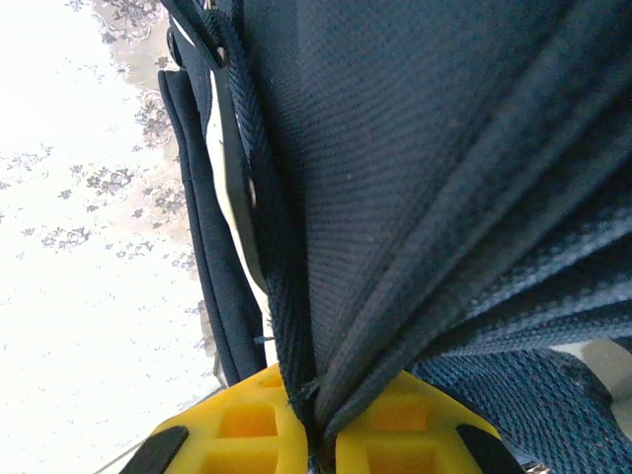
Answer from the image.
* **far object pixel column 111, row 67 vs pixel column 317, row 275:** pixel column 111, row 67
* **camera depth of pixel column 98, row 292:** 51.1cm
* **pixel column 242, row 195 distance from viewpoint:** 9.4cm
* **distance camera to pixel column 124, row 269:** 51.6cm
* **distance from pixel column 111, row 67 to pixel column 397, row 425:** 41.4cm
* **range to pixel column 397, row 425:** 7.0cm
* **pixel column 392, row 245 depth (from camera):** 5.9cm
